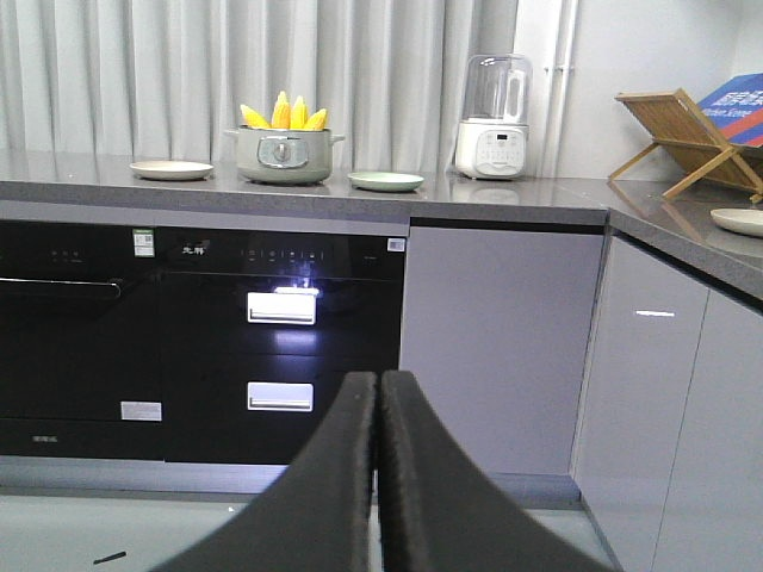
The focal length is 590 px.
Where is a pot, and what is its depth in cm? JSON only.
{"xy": [283, 157], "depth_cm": 142.6}
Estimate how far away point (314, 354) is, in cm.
147.8
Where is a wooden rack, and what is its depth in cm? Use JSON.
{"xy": [687, 143], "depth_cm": 165.9}
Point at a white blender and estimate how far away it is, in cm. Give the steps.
Pixel: (494, 118)
Edge pixels: (462, 116), (527, 118)
Size in the image = √((527 − 462)² + (118 − 116)²) = 65 px
Physical size ≈ 21.5 cm
Depth = focal length × physical size ÷ size in the image = 590 × 21.5 ÷ 65 = 195.2 cm
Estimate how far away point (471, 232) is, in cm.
139.3
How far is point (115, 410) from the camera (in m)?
1.500
